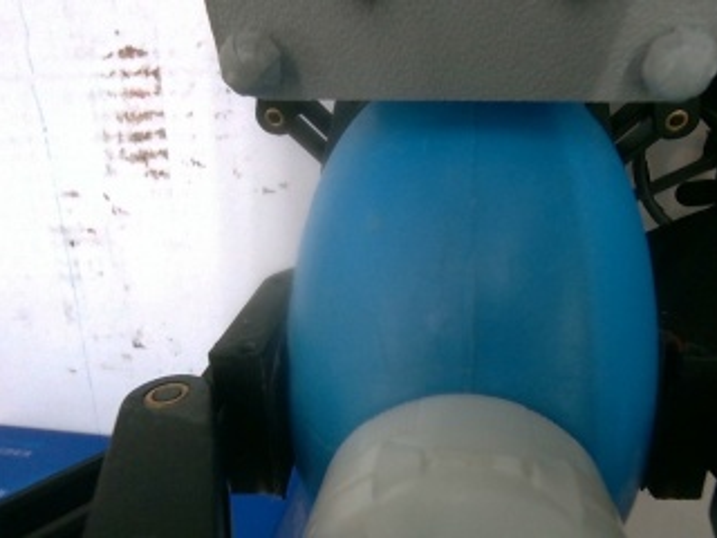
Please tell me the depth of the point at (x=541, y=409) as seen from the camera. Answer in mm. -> 66 mm
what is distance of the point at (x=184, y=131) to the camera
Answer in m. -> 0.285 m
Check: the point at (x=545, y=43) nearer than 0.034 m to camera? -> no
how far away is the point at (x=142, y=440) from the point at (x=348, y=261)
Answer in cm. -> 3.6 cm
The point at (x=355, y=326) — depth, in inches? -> 2.8 in
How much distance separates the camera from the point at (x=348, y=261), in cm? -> 7.5 cm
